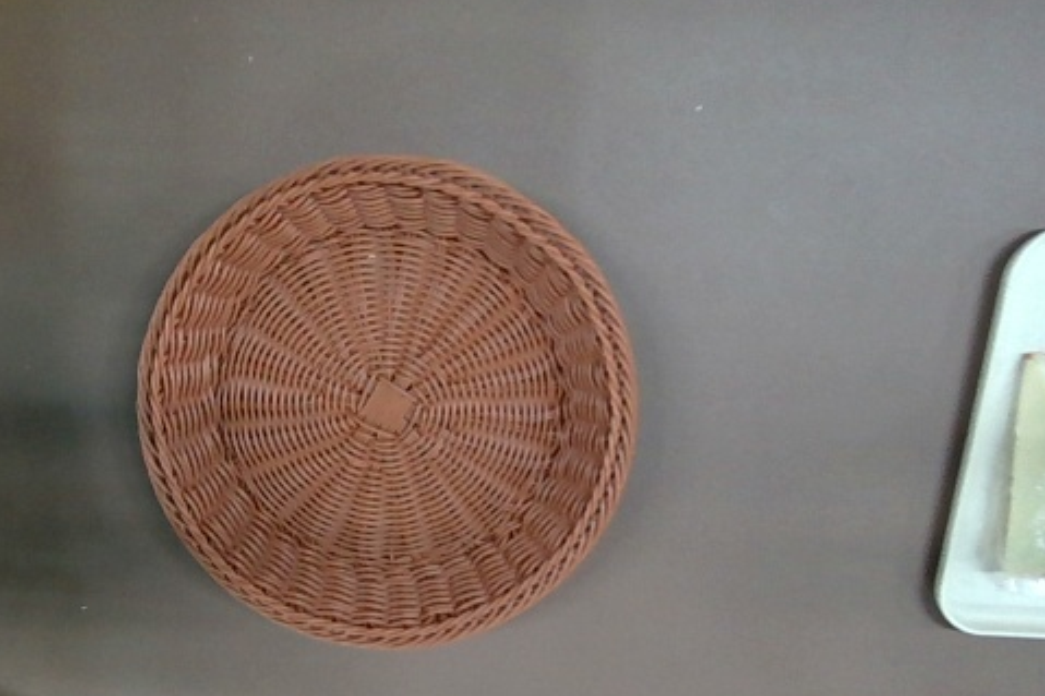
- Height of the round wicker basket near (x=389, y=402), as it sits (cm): 5.8
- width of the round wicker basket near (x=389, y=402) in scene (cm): 29.1
